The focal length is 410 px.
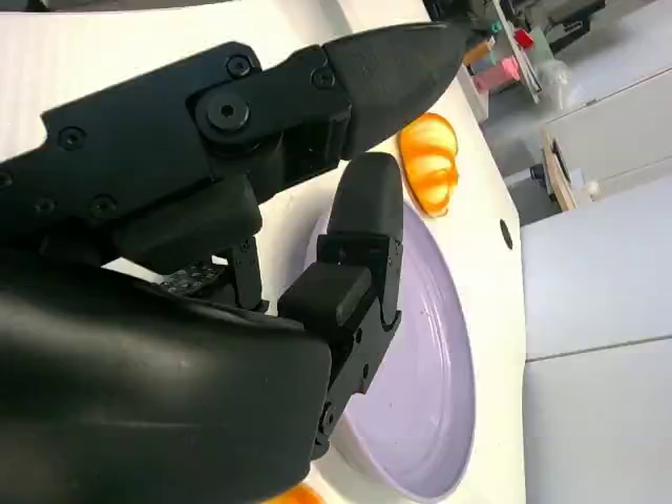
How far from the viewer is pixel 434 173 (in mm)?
425

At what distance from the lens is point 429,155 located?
42.2 centimetres

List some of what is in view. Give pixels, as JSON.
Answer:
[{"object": "plate", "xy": [422, 404]}]

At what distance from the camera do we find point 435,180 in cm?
42.7
